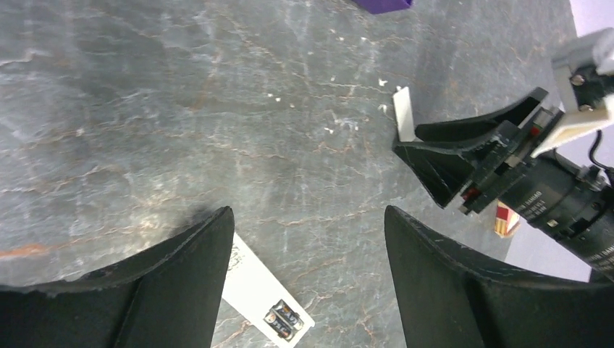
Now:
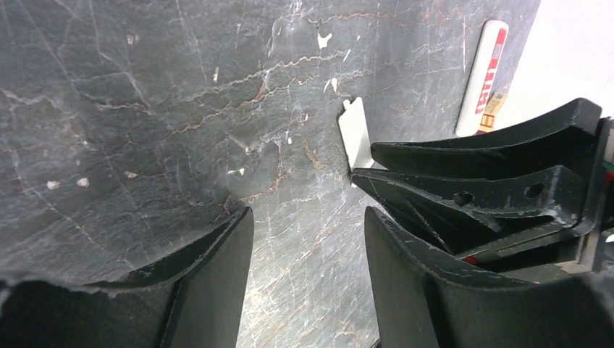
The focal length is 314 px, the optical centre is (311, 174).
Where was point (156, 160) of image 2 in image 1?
[302, 105]
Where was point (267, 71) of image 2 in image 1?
[353, 86]
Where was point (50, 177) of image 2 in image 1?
[270, 92]
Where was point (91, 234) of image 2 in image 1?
[271, 124]
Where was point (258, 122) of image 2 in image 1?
[344, 109]
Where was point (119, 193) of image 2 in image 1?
[286, 112]
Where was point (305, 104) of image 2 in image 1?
[368, 112]
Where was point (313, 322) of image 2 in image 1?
[344, 286]
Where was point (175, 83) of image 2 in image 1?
[318, 75]
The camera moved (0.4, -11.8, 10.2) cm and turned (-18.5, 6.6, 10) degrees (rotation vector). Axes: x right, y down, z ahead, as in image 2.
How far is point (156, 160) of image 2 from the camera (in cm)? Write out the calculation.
Same point in image 1: (302, 105)
Lens distortion: small
Corrected for the turn = (302, 105) rotated by (18.5, -6.6, -10) degrees = (238, -9)
Shift in y = -9 - 160 = -169 px
Pixels from centre = -9 - 174 = -183 px
Depth = (focal length * move down - pixels from centre * move ahead) / shift = (314 * (-11.8) - (-183) * 10.2) / (-169) = (-3705.2 - (-1866.6)) / (-169) = -1838.6 / (-169) = 10.9 cm
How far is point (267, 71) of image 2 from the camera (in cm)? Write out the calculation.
Same point in image 1: (353, 86)
Lens distortion: small
Corrected for the turn = (353, 86) rotated by (18.5, -6.6, -10) degrees = (292, -42)
Shift in y = -42 - 71 = -113 px
Pixels from centre = -42 - 174 = -216 px
Depth = (focal length * move down - pixels from centre * move ahead) / shift = (314 * (-11.8) - (-216) * 10.2) / (-113) = (-3705.2 - (-2203.2)) / (-113) = -1502 / (-113) = 13.3 cm
